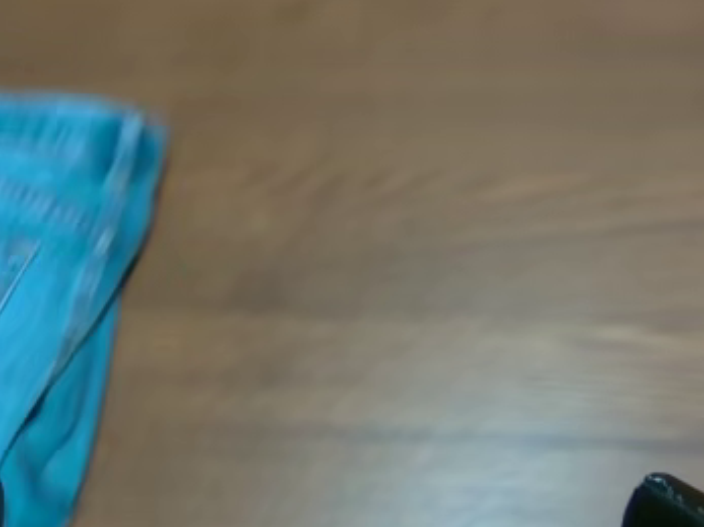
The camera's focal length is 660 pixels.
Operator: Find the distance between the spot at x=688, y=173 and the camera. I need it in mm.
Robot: 496 millimeters
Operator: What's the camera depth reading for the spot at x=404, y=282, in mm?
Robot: 447 millimeters
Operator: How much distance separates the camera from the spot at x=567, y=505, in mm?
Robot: 375 millimeters
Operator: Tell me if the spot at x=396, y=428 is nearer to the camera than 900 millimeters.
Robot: Yes
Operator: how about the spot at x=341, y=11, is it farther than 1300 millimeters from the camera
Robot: No
